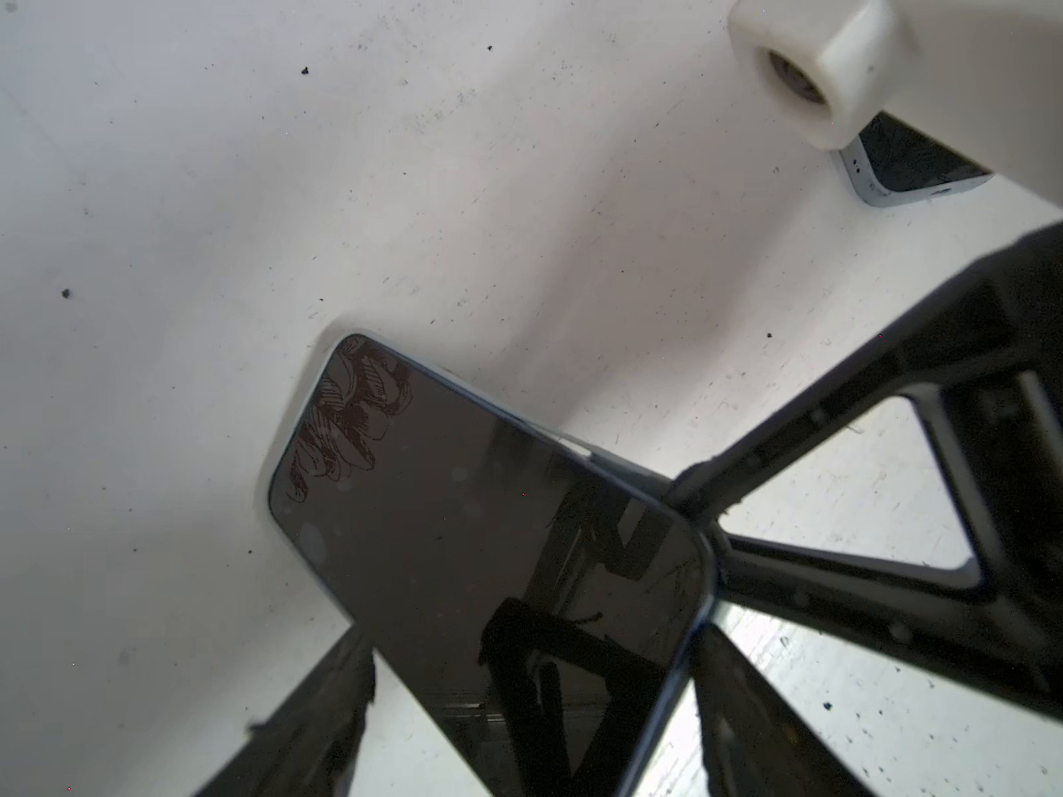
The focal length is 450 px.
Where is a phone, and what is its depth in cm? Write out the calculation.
Location: (519, 579)
Edges: (413, 693), (556, 440)
Size in pixels = √((556 - 413)² + (693 - 440)²) = 291 px
True size ≈ 6.9 cm
Distance = focal length × true size / size in pixels = 450 × 6.9 / 291 = 10.7 cm
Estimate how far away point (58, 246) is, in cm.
19.0
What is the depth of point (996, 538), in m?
0.070
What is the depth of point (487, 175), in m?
0.212
